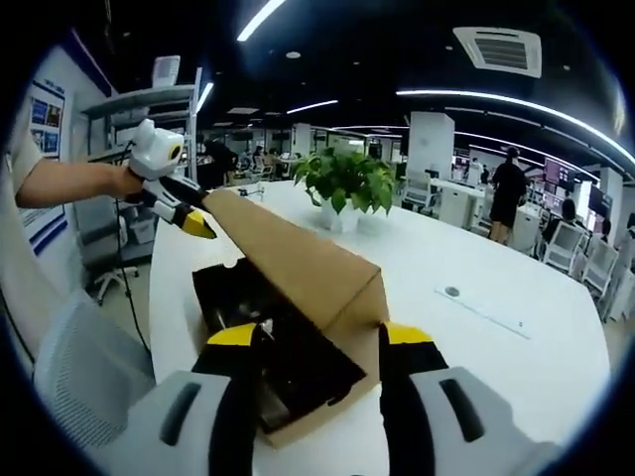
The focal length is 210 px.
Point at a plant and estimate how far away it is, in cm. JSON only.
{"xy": [340, 178], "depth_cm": 63.1}
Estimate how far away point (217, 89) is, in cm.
367.4
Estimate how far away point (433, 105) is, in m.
4.003
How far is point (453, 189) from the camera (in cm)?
251.4
